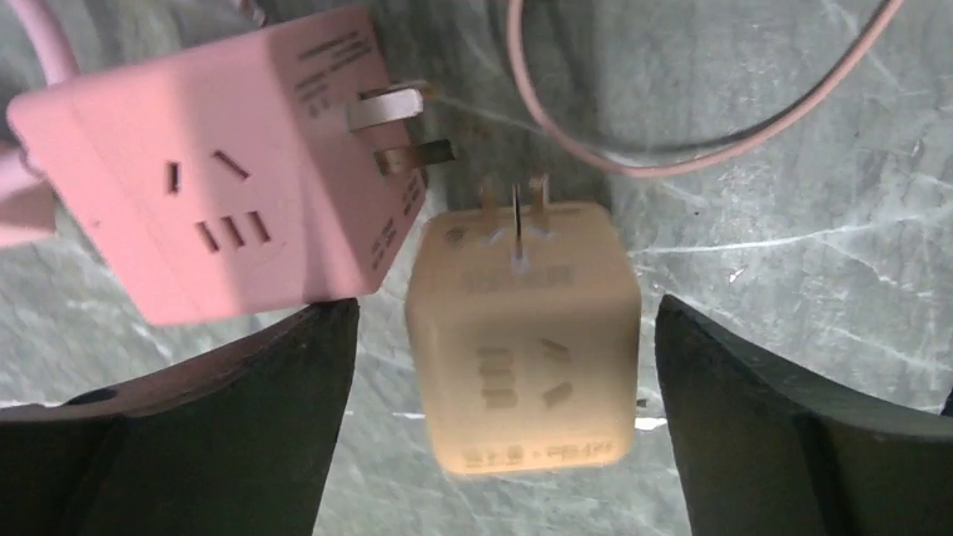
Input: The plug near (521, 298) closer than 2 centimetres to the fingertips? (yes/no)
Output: No
